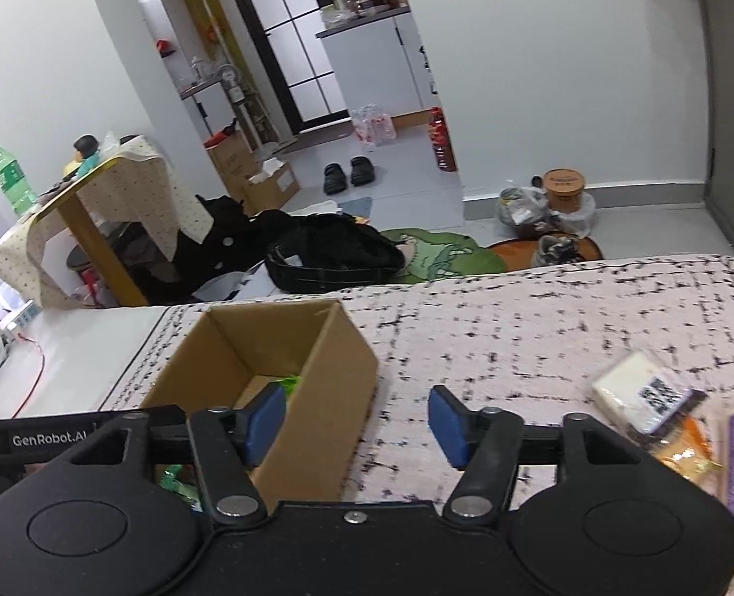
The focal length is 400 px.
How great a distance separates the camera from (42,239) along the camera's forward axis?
100.7 centimetres

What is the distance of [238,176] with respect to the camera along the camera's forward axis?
187.7cm

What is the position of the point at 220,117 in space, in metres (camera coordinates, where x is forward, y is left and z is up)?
(2.472, 1.026, 1.272)

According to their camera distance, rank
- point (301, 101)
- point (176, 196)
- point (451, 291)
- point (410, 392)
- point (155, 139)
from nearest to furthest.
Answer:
1. point (410, 392)
2. point (451, 291)
3. point (176, 196)
4. point (155, 139)
5. point (301, 101)

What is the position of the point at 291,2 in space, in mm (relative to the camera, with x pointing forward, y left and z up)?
(2309, 537, 2182)

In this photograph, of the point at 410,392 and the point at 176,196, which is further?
the point at 176,196

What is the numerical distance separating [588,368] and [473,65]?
1.064 meters

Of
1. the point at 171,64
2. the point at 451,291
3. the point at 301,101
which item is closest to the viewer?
the point at 451,291

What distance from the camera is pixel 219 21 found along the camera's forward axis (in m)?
2.415

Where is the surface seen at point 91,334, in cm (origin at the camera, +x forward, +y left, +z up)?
(64.0, 53.5, -7.1)

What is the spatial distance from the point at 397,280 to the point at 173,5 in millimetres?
2904

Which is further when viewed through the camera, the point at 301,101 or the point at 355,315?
the point at 301,101

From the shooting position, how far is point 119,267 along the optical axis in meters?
0.992

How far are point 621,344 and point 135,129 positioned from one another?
1813mm

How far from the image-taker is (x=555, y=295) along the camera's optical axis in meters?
0.340

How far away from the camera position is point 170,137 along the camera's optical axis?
1480 mm

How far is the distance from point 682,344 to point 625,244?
94.9 centimetres

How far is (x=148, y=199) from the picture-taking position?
1122 mm

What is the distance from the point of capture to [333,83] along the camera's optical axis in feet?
8.853

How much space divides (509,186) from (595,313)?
1056mm

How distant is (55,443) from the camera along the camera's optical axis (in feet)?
0.382

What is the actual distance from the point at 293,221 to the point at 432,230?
56.5cm

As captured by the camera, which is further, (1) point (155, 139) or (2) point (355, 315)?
(1) point (155, 139)
